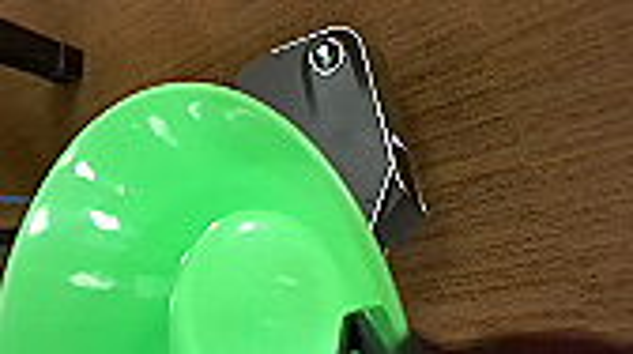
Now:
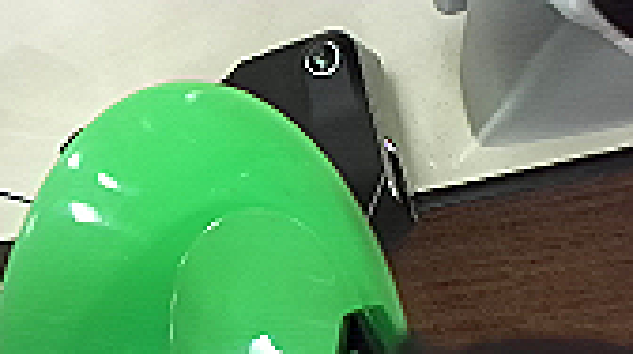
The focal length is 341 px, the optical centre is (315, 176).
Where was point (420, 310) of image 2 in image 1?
[432, 301]
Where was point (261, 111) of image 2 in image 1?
[263, 112]
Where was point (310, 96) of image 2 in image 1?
[316, 93]
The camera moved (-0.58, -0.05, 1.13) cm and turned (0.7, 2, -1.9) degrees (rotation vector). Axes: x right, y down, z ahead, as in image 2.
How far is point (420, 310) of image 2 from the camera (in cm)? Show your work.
In image 1: (432, 301)
Lens distortion: small
With the camera's turn undone = (432, 301) rotated by (-0.7, -2, 1.9) degrees = (415, 308)
Parallax in x = 415 - 420 = -5 px, too small to triangulate
Depth ≈ 75.1 cm
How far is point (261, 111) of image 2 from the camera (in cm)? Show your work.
In image 1: (263, 112)
Lens distortion: small
With the camera's turn undone = (263, 112) rotated by (-0.7, -2, 1.9) degrees = (253, 114)
Parallax in x = 253 - 261 = -8 px, too small to triangulate
Depth ≈ 16.8 cm
